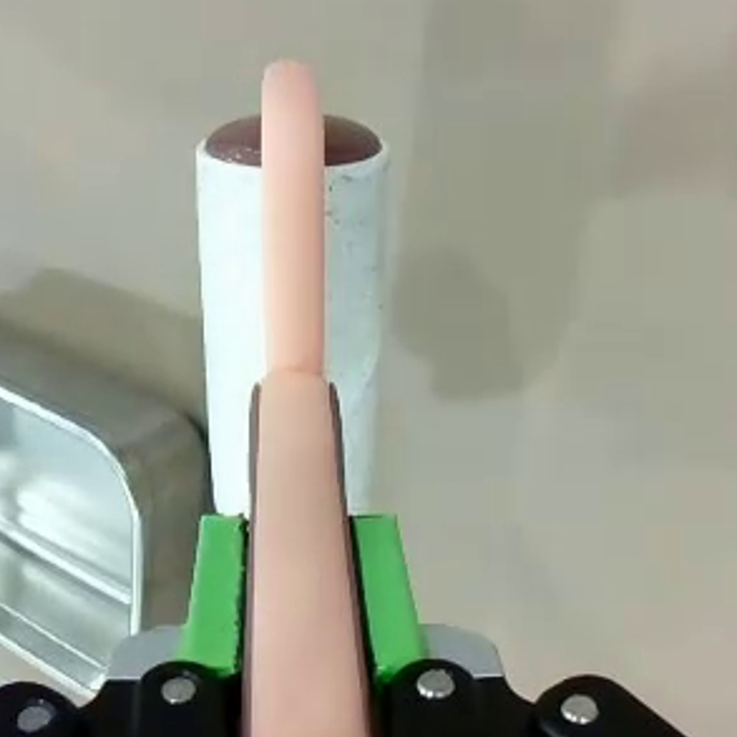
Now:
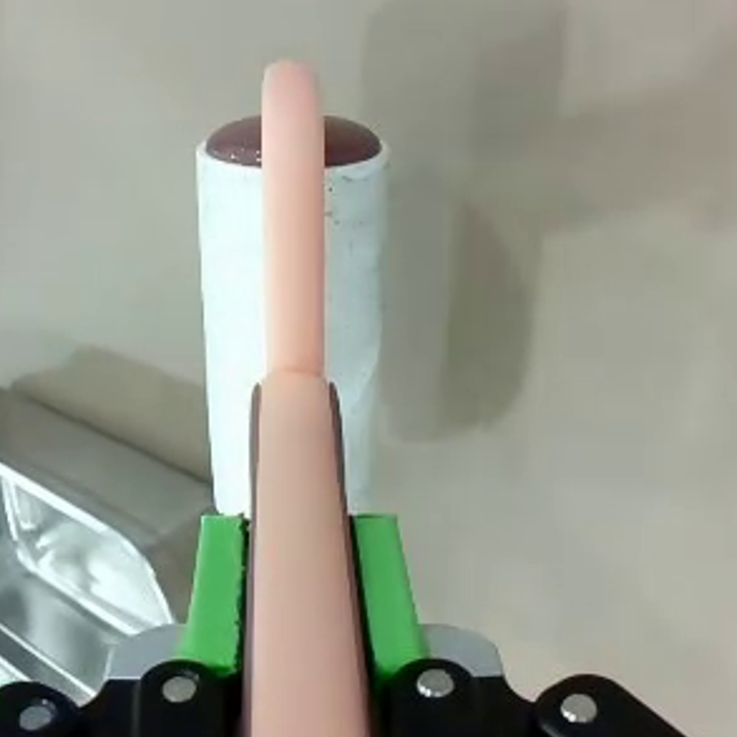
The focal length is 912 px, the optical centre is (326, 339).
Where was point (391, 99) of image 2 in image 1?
[389, 43]
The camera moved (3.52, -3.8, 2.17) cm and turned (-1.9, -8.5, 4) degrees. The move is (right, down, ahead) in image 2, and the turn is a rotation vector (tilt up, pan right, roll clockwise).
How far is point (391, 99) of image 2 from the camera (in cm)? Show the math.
Match in image 1: (389, 43)
Lens distortion: too large to triangulate
Depth ~ 24.4 cm
